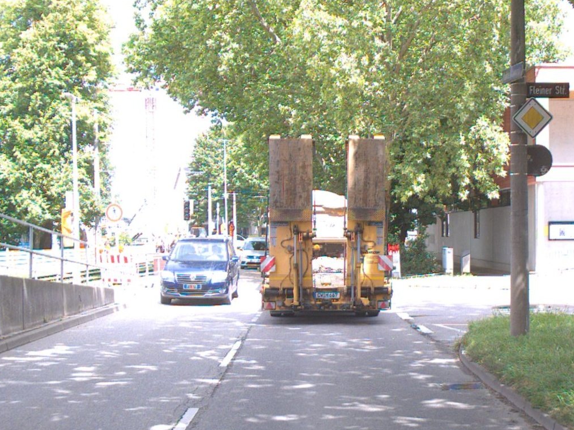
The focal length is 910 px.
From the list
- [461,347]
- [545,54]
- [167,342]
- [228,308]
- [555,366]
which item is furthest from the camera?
[545,54]

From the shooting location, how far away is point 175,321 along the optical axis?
18240 mm

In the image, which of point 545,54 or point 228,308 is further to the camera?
point 545,54

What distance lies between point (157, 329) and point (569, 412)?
10.2 meters

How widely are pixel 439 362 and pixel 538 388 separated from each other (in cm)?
358

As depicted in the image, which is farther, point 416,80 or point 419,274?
point 419,274

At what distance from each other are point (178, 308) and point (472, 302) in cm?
749

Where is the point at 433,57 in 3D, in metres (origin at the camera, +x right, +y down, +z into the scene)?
(5.41, -5.53, 33.74)

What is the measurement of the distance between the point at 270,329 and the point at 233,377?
6.05 meters

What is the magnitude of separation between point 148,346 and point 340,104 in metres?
20.4

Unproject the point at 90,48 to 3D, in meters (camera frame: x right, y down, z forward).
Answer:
(-12.67, -10.22, 60.15)

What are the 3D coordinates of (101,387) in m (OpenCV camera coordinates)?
(-1.98, 1.77, 9.84)

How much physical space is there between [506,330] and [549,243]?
27.7 metres

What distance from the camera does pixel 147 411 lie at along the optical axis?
8.43 meters

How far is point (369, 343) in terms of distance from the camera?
14.2 metres

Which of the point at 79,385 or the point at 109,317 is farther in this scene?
the point at 109,317

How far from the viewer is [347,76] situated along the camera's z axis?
3094 centimetres

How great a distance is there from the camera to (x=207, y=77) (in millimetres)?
41280

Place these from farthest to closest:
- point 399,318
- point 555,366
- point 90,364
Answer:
point 399,318 > point 90,364 > point 555,366

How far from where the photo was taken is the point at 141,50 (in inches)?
1632

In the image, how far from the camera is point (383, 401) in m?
8.90

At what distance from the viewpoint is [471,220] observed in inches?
2082

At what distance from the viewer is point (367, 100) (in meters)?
38.5
